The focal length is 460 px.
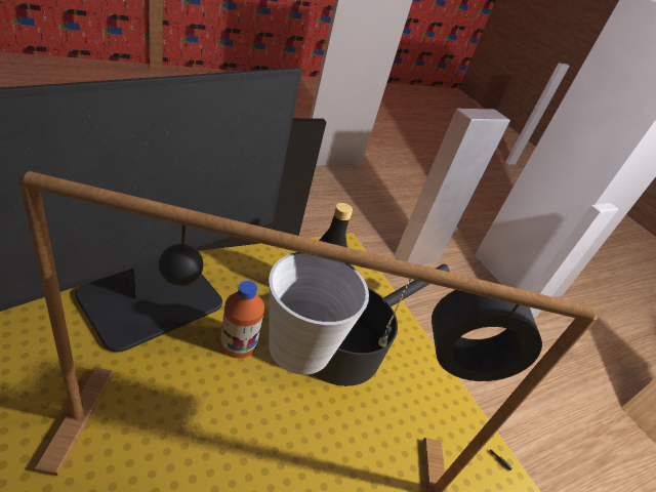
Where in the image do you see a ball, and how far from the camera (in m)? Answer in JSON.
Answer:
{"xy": [180, 264], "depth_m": 0.439}

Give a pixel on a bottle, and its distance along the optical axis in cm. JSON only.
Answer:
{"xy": [242, 321], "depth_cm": 74.3}

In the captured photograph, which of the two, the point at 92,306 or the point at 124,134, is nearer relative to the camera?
the point at 124,134

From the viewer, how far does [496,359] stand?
0.527 metres

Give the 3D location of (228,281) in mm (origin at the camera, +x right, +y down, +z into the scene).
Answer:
(-204, 72, 939)

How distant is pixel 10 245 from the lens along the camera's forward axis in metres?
0.606

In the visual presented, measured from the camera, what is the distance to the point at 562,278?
205.4 cm

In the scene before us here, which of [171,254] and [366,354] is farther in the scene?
[366,354]

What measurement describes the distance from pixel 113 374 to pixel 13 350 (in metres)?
0.160

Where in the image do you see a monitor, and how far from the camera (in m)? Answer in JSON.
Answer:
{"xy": [148, 156], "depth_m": 0.664}

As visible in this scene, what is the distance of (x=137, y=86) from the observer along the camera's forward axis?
1.942ft

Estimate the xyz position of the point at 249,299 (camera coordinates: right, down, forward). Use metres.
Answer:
(-0.126, 0.087, 0.741)

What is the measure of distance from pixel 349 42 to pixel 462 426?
2.252 metres

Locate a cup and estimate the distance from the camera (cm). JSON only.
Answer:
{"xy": [316, 300], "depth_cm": 46.7}

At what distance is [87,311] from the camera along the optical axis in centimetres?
79.6

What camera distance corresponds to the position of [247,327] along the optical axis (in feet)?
2.475

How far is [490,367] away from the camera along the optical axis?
1.714 feet

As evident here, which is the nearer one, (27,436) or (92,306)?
(27,436)

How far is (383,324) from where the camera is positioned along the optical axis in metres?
0.873

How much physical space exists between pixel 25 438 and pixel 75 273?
235 millimetres

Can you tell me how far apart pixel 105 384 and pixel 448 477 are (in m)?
0.528
